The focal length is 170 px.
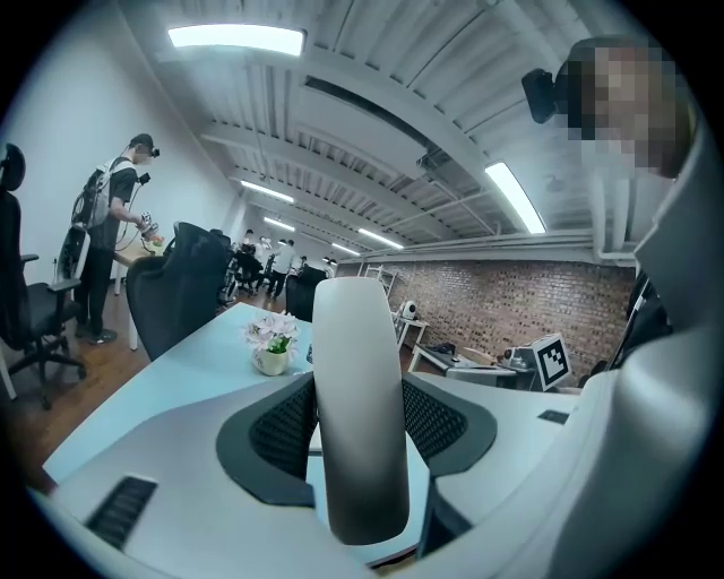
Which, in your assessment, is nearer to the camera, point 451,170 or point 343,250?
point 451,170

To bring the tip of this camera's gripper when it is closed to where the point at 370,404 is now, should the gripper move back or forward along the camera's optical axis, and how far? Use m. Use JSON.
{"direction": "back", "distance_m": 0.029}

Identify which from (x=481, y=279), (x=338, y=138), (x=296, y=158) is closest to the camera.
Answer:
(x=338, y=138)

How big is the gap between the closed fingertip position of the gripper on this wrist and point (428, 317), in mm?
4137

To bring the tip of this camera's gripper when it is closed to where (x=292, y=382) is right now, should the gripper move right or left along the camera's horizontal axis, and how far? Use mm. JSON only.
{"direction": "left", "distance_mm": 43}

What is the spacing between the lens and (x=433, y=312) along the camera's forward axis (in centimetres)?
376.4

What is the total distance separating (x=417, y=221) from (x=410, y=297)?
6.986 feet

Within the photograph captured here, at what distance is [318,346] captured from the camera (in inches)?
3.82

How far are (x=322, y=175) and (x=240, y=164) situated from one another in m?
2.104

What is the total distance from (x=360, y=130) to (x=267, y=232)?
12.815ft

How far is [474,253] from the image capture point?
3.083 meters

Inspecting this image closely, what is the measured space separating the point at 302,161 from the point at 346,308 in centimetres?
297.6

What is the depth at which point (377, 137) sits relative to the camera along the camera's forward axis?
4.704 feet

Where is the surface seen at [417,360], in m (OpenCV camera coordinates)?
(0.616, 0.770, 1.676)

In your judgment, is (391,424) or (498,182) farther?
(498,182)

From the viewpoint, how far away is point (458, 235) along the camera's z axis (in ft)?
11.978

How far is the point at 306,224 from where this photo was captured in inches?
181.22

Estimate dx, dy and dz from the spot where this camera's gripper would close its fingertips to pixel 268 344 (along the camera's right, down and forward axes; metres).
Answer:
(-0.261, 0.106, 0.323)

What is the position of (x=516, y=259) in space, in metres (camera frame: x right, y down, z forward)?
(2.687, -0.478, 2.316)

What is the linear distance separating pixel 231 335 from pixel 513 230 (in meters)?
3.828

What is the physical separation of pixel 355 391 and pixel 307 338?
884 mm

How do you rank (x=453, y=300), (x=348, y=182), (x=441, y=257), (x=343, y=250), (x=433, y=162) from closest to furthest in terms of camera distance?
(x=433, y=162), (x=348, y=182), (x=453, y=300), (x=441, y=257), (x=343, y=250)

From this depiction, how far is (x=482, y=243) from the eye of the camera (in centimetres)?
272.0

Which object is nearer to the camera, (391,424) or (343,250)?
(391,424)

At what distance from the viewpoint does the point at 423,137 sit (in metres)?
1.417

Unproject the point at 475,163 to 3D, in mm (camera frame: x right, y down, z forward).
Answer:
(1205, -1291, 1347)

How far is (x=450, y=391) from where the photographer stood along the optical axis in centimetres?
6.1
